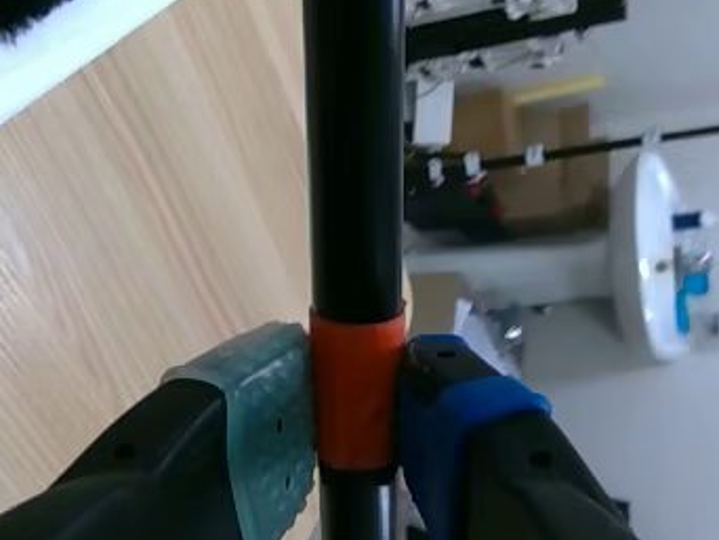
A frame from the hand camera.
### How far is the black rod at pixel [354, 91] from me, looking through this camera? If it isn't there, say "skip".
~9.6 cm.

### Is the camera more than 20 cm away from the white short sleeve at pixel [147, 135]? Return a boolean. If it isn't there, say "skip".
skip

